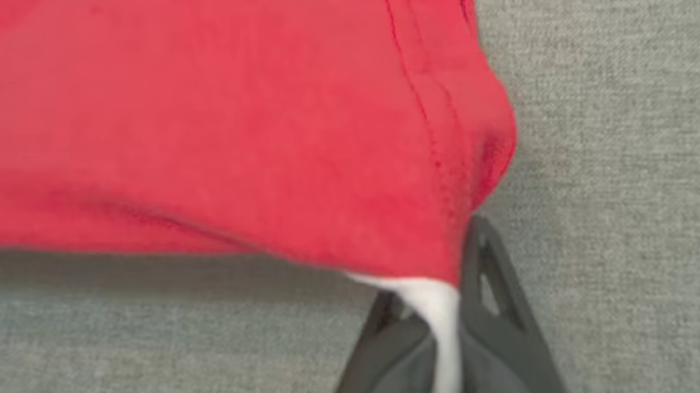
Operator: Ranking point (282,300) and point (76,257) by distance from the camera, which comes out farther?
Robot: point (76,257)
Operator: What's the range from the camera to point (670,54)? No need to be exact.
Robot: 134 millimetres
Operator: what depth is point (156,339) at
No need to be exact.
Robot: 160 millimetres
